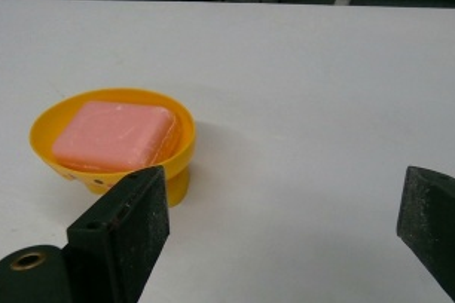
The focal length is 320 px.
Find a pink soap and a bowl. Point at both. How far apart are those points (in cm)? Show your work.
Pink soap: at (118, 137), depth ≈ 21.4 cm
Bowl: at (52, 121), depth ≈ 24.2 cm
Difference in the image plane ≈ 6.4 cm
Depth difference = 24.2 − 21.4 = 2.8 cm
Total distance = √(difference in the image plane² + depth difference²) = √(6.4² + 2.8²) = 7.0 cm
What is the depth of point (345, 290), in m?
0.19
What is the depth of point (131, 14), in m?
0.42
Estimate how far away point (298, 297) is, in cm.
19.3
